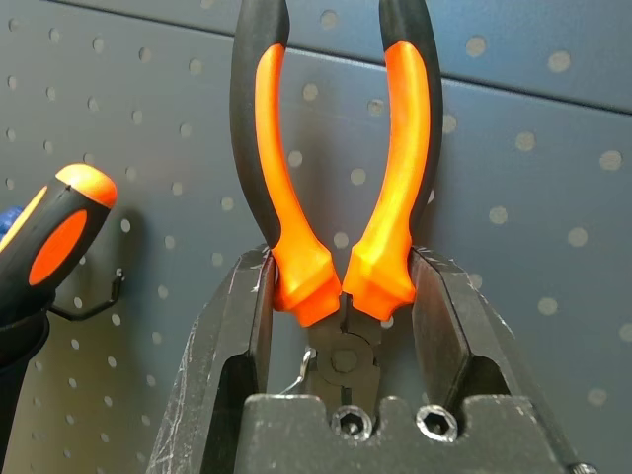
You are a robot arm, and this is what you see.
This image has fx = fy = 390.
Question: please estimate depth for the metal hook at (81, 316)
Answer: 7.8 inches

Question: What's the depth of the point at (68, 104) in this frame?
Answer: 7.2 inches

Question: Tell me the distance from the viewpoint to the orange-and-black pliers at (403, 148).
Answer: 4.5 inches

